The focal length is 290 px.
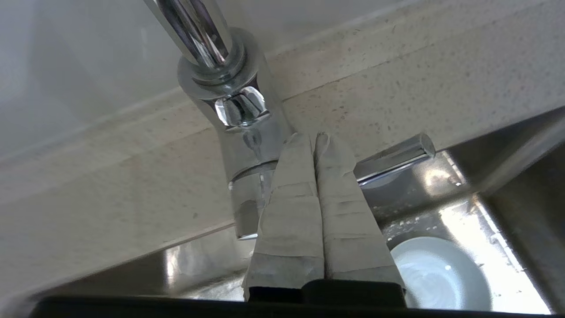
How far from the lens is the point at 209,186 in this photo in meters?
0.250

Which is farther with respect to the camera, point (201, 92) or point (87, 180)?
point (87, 180)

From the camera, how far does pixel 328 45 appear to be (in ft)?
0.781

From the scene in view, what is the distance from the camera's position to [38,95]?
218 millimetres

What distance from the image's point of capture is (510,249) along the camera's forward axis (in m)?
0.342

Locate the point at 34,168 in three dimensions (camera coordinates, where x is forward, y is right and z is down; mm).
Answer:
(275, -244, 8)

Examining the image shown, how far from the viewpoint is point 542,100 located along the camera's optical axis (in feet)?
0.699

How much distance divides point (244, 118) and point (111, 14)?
0.386ft

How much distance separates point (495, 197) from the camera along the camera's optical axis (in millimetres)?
353

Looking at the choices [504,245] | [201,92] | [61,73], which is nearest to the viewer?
[201,92]

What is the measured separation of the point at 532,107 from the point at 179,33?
0.828 ft

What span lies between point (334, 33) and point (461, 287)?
1.083 ft

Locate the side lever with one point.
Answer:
(393,155)

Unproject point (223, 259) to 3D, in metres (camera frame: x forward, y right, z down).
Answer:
(0.326, -0.069, 0.114)

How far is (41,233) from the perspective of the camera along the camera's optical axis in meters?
0.267

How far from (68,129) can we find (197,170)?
12.0 cm

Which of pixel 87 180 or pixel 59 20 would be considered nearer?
pixel 59 20

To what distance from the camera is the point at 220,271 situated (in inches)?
14.61
